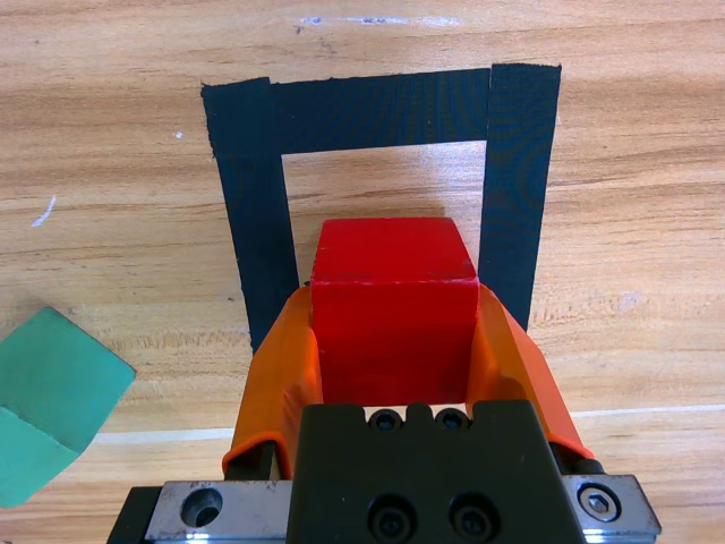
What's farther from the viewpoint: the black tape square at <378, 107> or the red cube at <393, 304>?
The black tape square

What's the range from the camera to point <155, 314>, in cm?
About 16.0 centimeters

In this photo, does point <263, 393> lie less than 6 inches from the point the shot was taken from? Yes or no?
Yes

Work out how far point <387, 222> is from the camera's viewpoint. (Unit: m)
About 0.135 meters

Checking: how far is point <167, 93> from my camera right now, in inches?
About 5.0 inches

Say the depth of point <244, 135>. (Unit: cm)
About 13.3 centimeters

